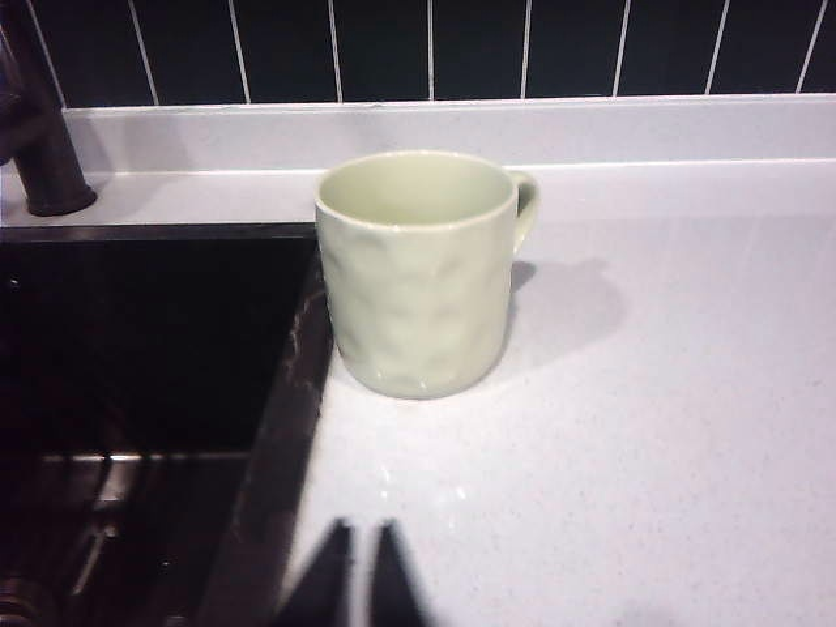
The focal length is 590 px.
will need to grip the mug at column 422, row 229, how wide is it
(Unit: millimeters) 86 millimeters, roughly.
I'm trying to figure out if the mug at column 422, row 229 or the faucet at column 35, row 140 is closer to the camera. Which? The mug, I think.
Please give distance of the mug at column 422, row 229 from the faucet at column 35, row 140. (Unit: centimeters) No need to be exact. approx 35 centimeters
